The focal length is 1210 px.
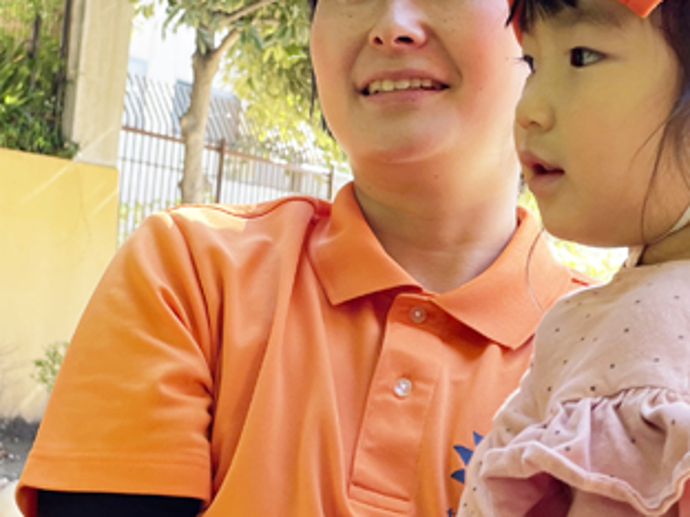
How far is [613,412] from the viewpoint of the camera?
2.94ft

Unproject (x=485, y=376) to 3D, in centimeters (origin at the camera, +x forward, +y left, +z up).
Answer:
(135, -16, -13)

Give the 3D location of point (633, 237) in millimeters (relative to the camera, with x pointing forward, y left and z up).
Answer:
(1082, -261, 20)

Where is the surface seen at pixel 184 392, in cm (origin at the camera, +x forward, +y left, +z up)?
(123, 16, -14)

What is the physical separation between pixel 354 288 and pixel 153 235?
0.23 metres

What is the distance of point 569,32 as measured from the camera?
1079 mm

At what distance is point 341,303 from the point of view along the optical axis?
4.50ft

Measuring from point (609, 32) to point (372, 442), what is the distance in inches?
19.1

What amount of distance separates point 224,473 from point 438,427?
0.23m

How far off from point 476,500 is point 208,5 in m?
8.48

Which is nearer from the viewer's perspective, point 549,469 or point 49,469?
point 549,469

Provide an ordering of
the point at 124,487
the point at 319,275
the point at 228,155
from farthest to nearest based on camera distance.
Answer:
1. the point at 228,155
2. the point at 319,275
3. the point at 124,487

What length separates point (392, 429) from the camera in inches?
50.0

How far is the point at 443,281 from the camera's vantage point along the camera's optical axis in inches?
60.4

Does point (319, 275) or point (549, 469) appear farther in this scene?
point (319, 275)

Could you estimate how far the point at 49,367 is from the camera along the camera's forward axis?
9879 millimetres

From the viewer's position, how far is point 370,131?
145 cm

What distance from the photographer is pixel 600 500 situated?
885 millimetres

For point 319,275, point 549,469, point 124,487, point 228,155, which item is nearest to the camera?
point 549,469

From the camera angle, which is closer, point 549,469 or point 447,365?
point 549,469

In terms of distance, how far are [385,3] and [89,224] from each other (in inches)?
366

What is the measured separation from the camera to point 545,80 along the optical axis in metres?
1.09

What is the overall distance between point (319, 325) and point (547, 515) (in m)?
0.42
